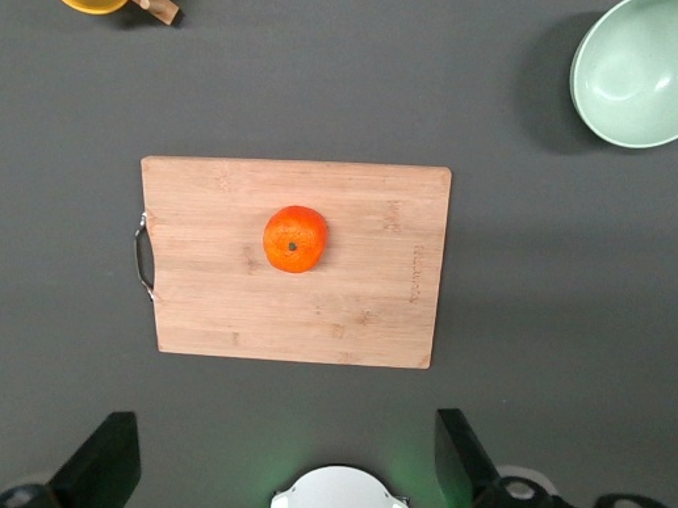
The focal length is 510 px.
In camera coordinates, pixel 243,277 has a depth of 582mm.
In camera coordinates, pixel 468,393 has a depth of 629mm.
In camera coordinates, pixel 50,242 has a depth of 586mm.
